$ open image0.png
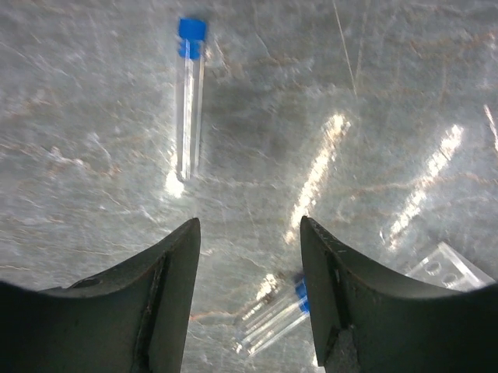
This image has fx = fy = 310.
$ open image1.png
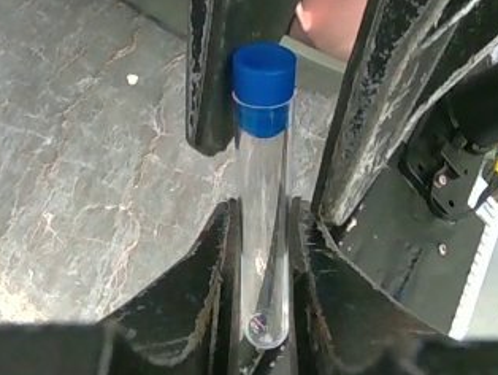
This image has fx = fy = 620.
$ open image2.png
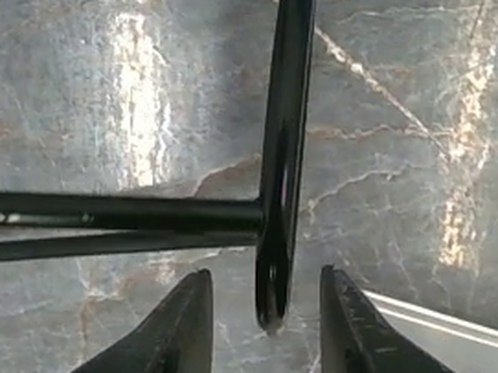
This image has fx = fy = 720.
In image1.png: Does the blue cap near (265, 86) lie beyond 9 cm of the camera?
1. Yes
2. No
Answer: 1
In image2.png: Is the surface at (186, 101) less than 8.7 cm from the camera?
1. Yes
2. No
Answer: 2
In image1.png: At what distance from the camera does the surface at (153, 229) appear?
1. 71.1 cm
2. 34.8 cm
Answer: 2
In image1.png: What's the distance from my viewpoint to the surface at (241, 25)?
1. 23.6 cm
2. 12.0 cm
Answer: 2
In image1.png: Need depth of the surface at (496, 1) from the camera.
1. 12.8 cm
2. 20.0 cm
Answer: 1
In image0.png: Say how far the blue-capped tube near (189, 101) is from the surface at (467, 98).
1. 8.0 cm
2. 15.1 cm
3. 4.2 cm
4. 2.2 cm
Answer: 2
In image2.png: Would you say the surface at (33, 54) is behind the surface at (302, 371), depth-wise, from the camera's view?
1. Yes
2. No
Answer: 2
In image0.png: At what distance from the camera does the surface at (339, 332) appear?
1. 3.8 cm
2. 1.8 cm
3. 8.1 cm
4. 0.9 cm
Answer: 3
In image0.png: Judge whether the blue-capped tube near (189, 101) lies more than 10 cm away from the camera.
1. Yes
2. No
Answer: 1
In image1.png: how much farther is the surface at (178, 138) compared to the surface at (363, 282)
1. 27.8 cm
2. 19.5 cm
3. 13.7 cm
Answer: 1
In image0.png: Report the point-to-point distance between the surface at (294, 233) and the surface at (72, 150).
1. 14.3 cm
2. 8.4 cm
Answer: 1
